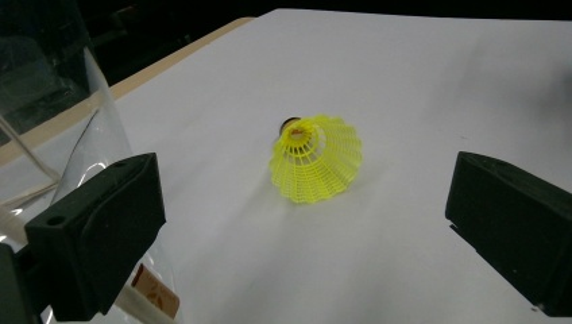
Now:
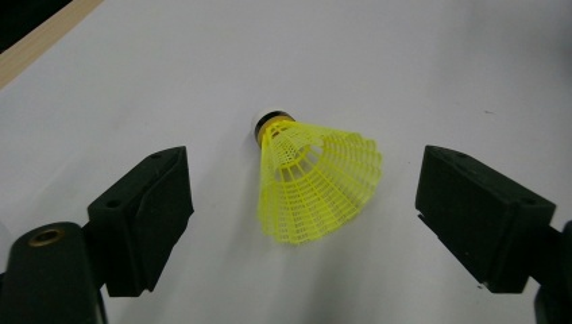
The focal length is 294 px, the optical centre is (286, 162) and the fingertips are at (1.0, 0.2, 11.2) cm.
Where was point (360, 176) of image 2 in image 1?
[349, 161]
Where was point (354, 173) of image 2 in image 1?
[345, 160]
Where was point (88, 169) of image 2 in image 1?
[161, 148]
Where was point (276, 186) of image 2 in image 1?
[288, 165]
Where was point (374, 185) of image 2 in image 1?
[357, 167]
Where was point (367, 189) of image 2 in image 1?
[353, 171]
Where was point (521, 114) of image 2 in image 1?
[491, 141]
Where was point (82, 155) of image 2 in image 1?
[159, 140]
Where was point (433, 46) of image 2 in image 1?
[430, 90]
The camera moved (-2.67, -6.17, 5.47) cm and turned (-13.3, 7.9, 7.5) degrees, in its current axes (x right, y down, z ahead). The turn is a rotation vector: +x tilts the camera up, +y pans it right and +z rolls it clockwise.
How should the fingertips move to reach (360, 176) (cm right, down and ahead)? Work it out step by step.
In image 1: (349, 161)
Lens distortion: small
Without the rotation = (349, 161) rotated by (13.3, -7.9, -7.5) degrees = (304, 86)
Shift in y = 86 - 176 = -90 px
Pixels from centre = 86 - 162 = -76 px
Depth = (focal length * move down - pixels from centre * move ahead) / shift = (294 * (-6.17) - (-76) * 5.47) / (-90) = (-1813.98 - (-415.72)) / (-90) = -1398.26 / (-90) = 15.5 cm
Right of the camera = (x - centre x) * depth / focal length = (360 - 286) * 15.5 / 294 = 3.9 cm
Down from the camera = (y - centre y) * depth / focal length = (176 - 162) * 15.5 / 294 = 0.7 cm
From the fingertips = (right, down, depth) - fingertips = (3.9, 0.7, 15.5) - (1.0, 0.2, 11.2) = (2.9, 0.5, 4.3) cm
Between the fingers? no
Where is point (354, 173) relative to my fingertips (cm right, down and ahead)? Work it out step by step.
In image 1: (345, 160)
Lens distortion: small
Without the rotation = (345, 160) rotated by (13.3, -7.9, -7.5) degrees = (300, 86)
Shift in y = 86 - 173 = -87 px
Pixels from centre = 86 - 162 = -76 px
Depth = (focal length * move down - pixels from centre * move ahead) / shift = (294 * (-6.17) - (-76) * 5.47) / (-87) = (-1813.98 - (-415.72)) / (-87) = -1398.26 / (-87) = 16.1 cm
Right of the camera = (x - centre x) * depth / focal length = (354 - 286) * 16.1 / 294 = 3.7 cm
Down from the camera = (y - centre y) * depth / focal length = (173 - 162) * 16.1 / 294 = 0.6 cm
From the fingertips = (right, down, depth) - fingertips = (3.7, 0.6, 16.1) - (1.0, 0.2, 11.2) = (2.7, 0.4, 4.9) cm
Between the fingers? no
